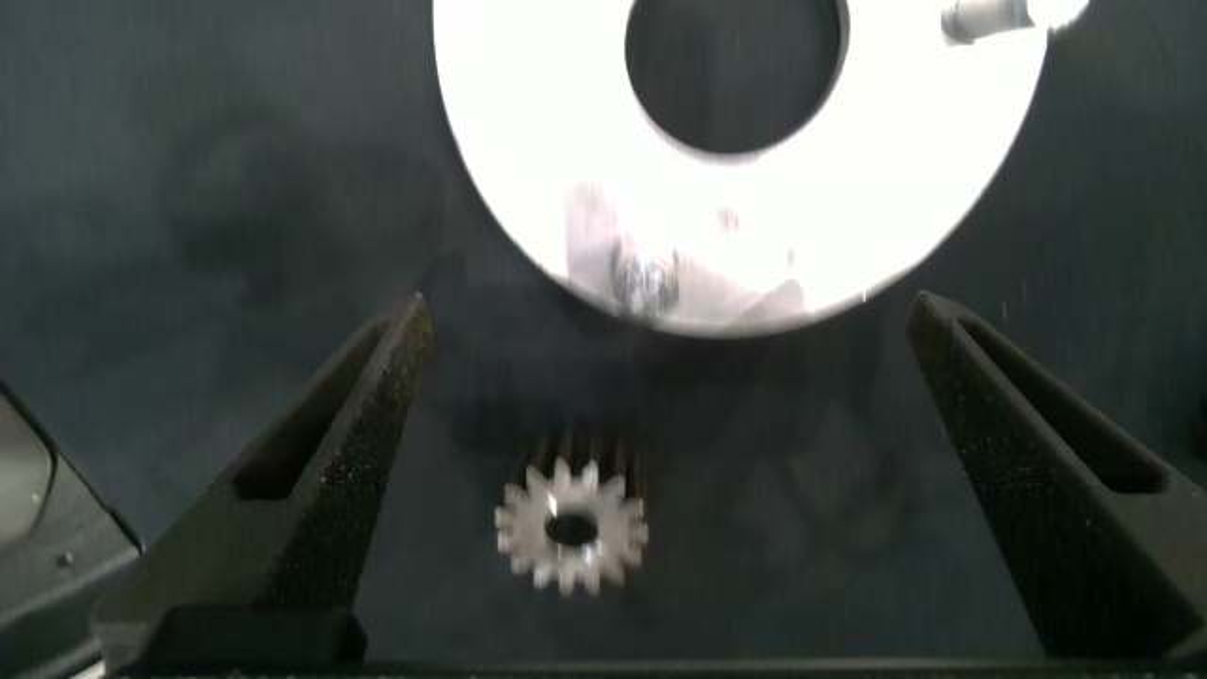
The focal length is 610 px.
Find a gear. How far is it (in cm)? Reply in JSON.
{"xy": [572, 527], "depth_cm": 17.3}
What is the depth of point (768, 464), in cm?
18.5
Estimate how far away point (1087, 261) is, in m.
0.159
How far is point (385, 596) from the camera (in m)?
0.210
